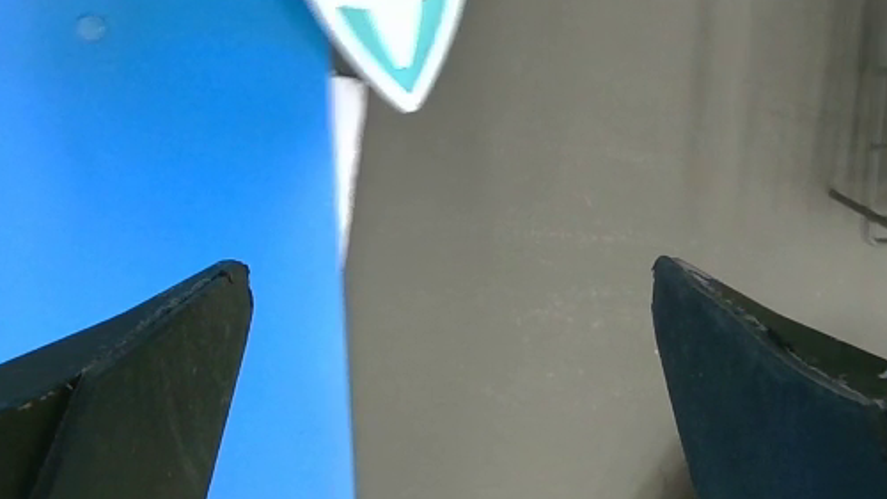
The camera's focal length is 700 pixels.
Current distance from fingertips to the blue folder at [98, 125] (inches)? The gap between the jaw tips and the blue folder at [98, 125] is about 5.5in.
